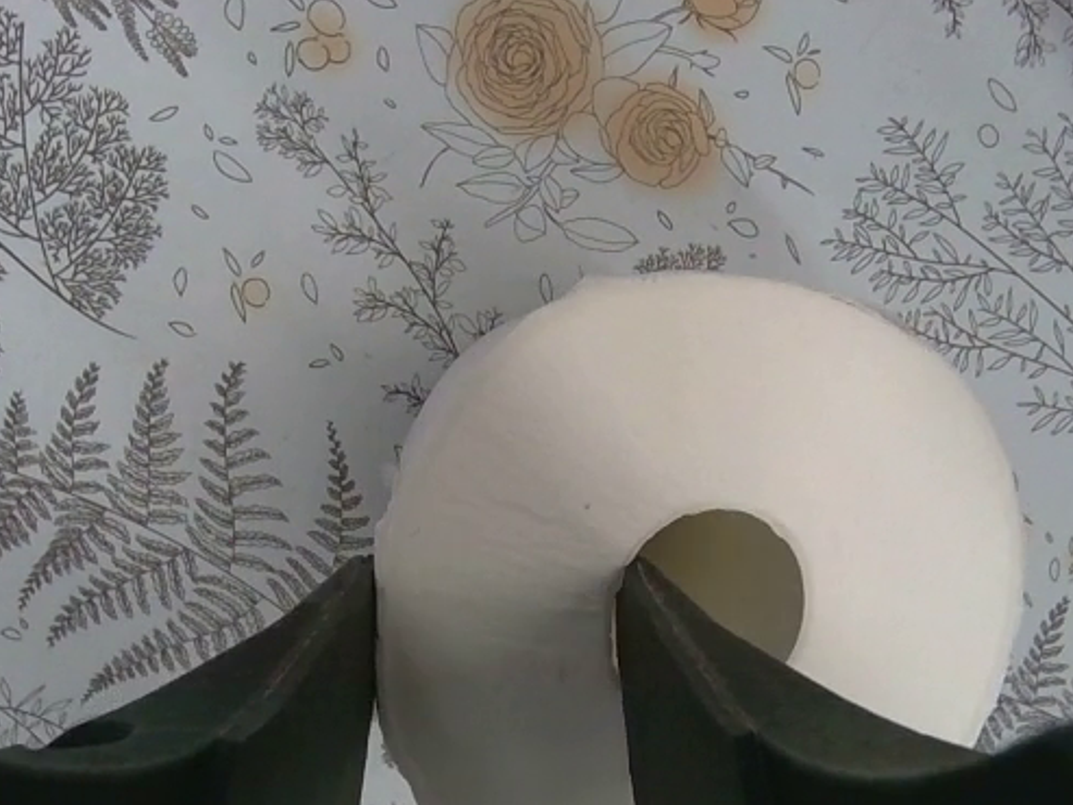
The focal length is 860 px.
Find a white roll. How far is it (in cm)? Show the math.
Location: (654, 401)
Opposite edges: (382, 713), (981, 408)
Span in pixels = sqrt((981 - 382)^2 + (713 - 408)^2) = 672 px
Physical span: about 11.0 cm
Depth = focal length * physical span / span in pixels = 860 * 11.0 / 672 = 14.1 cm
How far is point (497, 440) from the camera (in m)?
0.130
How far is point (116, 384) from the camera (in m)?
0.223
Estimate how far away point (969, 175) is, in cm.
23.6
